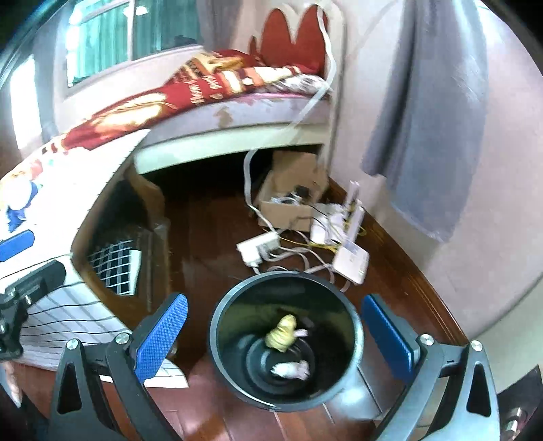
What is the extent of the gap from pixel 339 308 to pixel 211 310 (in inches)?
15.19

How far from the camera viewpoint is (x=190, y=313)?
1.815 ft

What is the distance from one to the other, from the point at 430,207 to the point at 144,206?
2.638 ft

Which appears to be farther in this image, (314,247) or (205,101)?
(314,247)

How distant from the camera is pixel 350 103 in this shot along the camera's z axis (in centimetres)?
67.3

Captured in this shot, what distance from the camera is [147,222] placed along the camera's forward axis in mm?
656

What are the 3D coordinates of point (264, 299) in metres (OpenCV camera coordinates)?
(-0.018, 0.130, 0.404)

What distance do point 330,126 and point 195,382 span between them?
3.397 feet

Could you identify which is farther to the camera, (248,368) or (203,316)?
(203,316)

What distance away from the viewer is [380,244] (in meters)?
0.719

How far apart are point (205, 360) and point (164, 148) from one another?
68.7 centimetres

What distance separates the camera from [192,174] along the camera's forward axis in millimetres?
1161

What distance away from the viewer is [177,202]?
0.958m

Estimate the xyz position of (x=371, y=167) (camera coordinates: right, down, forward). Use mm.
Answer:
(251, -174, 476)

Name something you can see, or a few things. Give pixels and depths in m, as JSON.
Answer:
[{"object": "bin", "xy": [217, 326], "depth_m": 0.296}]

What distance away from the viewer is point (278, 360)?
46.4 cm

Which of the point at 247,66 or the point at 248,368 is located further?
the point at 247,66

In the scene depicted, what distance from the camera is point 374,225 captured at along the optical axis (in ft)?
2.462
